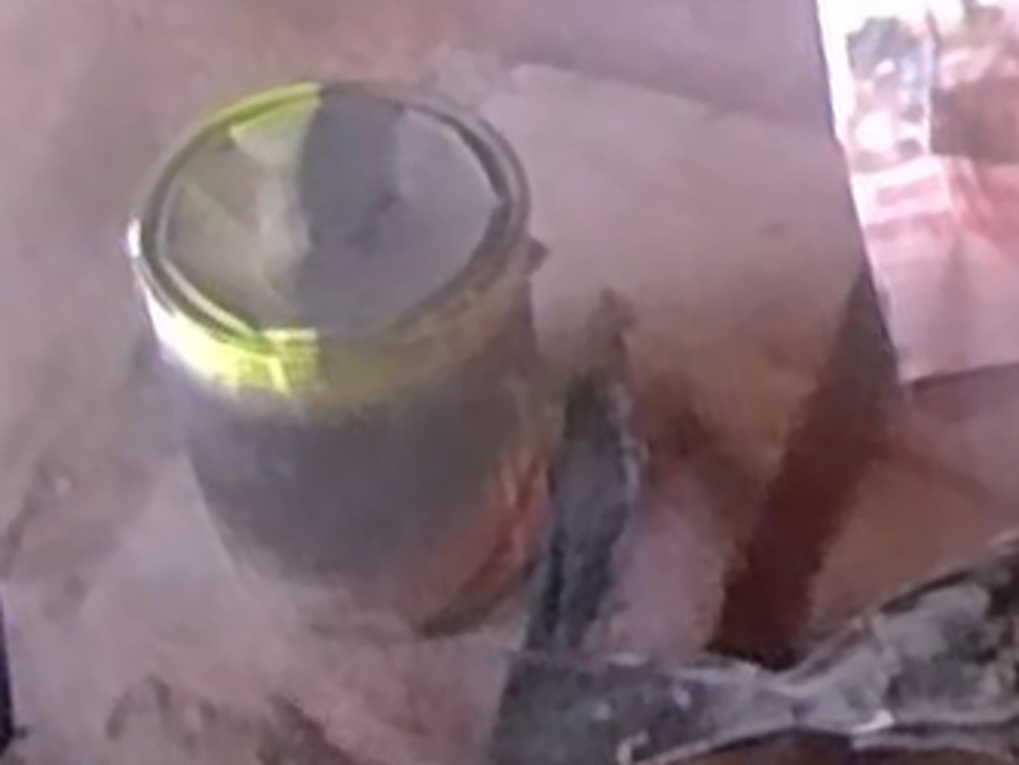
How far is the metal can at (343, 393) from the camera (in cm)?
96.4
